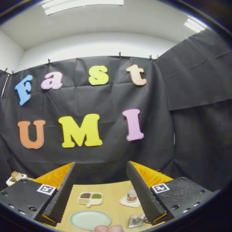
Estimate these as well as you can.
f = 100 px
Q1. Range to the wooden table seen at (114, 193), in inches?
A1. 19.9 in.

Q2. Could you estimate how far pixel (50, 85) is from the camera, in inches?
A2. 28.5 in.

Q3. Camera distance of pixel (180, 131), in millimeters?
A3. 800 mm.

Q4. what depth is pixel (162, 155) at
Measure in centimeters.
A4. 85.3 cm.

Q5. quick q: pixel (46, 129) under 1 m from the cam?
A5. Yes.

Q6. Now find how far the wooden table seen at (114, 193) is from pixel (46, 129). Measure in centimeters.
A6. 76.9 cm.

